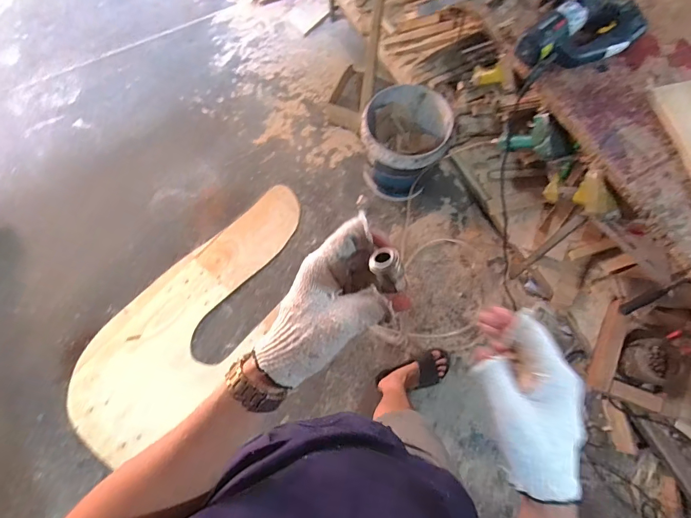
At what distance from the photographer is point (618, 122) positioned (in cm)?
77.7

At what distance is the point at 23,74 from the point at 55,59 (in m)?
0.129

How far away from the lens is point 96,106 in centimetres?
155.3

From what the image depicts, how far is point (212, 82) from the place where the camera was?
162.1 cm

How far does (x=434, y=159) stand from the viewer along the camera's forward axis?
126.5 centimetres

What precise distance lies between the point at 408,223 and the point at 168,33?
4.125ft

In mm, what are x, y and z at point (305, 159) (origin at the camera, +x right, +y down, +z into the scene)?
(-154, -382, 1552)

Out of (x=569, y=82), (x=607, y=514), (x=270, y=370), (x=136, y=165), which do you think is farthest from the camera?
(x=136, y=165)

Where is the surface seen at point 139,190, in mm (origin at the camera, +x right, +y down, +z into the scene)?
(-759, -251, 1499)

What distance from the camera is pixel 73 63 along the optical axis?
1.580 metres

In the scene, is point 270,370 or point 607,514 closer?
point 270,370

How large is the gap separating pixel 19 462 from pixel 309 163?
1.362m

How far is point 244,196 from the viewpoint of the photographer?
5.016ft

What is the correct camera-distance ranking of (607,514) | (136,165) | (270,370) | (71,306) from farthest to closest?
(136,165), (71,306), (607,514), (270,370)

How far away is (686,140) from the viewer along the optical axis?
75.7 cm

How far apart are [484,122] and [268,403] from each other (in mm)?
1220

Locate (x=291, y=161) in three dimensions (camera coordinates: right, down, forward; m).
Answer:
(-0.207, -0.371, 1.549)

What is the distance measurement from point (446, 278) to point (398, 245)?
205 mm

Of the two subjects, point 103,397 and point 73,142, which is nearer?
point 103,397

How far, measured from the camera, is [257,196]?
1.527m

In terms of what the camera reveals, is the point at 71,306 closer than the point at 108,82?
Yes

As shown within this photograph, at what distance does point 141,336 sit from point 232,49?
1.178m

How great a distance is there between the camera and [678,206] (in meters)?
0.722
